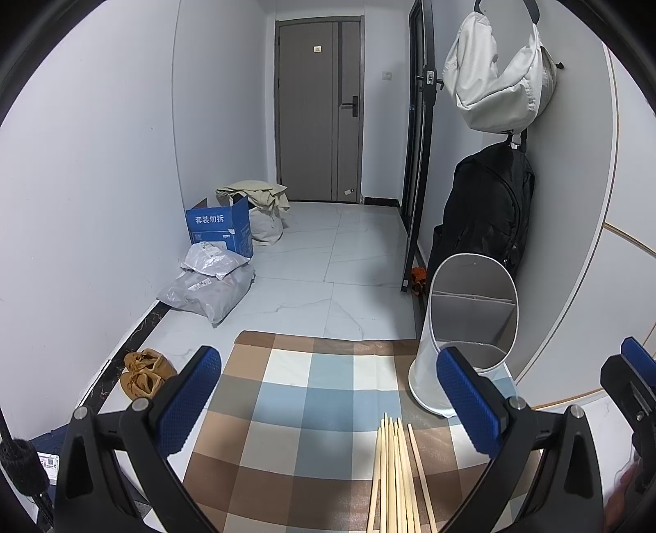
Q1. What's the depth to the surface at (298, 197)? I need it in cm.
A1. approx. 252.7 cm

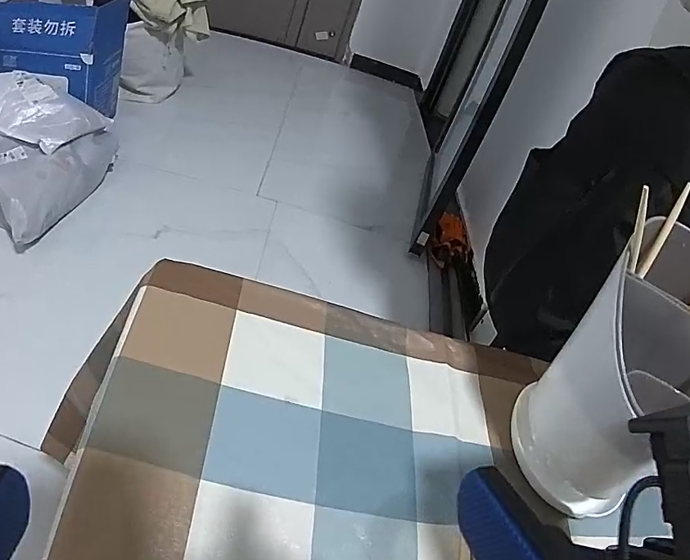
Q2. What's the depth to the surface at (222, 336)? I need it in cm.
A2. approx. 31.0 cm

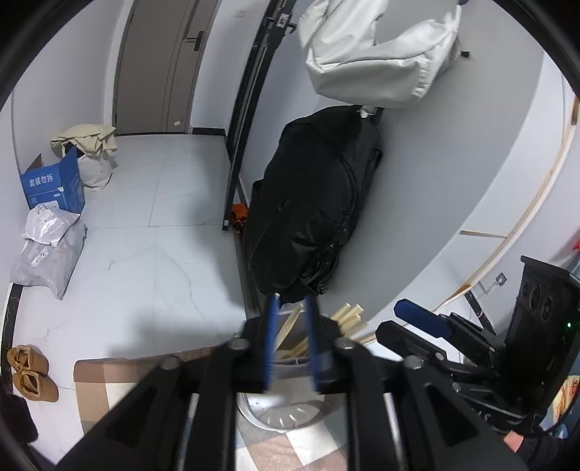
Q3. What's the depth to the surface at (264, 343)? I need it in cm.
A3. approx. 8.7 cm

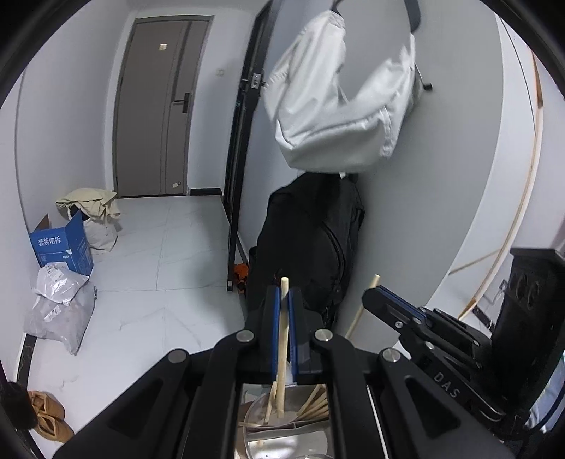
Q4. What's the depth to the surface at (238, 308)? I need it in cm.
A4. approx. 101.1 cm

